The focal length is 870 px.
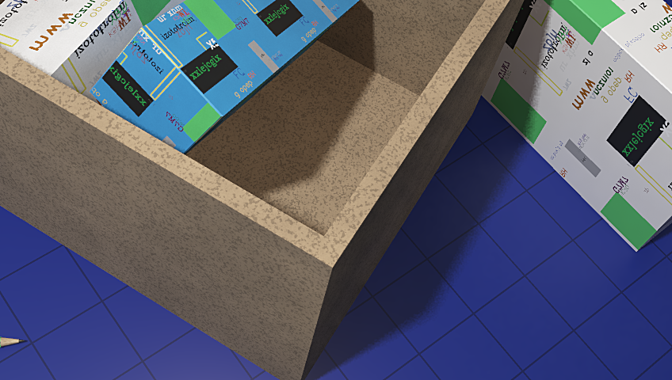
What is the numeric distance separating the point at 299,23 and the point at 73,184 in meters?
0.196

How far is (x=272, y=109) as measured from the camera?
2.472 feet

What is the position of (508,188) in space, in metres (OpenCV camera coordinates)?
(0.148, -0.001, 0.746)

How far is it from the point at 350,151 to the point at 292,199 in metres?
0.069

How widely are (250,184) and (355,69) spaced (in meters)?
0.155

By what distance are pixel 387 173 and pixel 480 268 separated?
0.831 ft

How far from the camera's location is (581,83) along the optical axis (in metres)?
0.678

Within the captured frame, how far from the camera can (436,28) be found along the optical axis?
2.307 feet

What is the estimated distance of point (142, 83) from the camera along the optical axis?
54.2cm

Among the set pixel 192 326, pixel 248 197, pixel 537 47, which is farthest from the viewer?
pixel 537 47

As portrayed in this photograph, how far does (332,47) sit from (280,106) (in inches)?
3.23

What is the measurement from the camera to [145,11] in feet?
2.063

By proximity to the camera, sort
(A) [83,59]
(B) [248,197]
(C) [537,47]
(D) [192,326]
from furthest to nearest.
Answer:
(C) [537,47] > (D) [192,326] > (A) [83,59] > (B) [248,197]

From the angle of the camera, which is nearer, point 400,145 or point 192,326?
point 400,145

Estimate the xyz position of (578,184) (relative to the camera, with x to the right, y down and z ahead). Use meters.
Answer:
(0.208, -0.005, 0.744)

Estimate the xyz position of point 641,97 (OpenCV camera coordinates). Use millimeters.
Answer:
(223, -67, 635)

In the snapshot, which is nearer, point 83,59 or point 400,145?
point 400,145

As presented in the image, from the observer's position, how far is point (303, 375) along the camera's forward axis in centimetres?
61.9

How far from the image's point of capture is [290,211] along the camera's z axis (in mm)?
707

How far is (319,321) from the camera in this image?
52.8 cm

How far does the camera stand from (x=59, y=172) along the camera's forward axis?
0.554 metres

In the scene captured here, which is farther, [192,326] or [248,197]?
[192,326]

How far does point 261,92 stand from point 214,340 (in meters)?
0.230
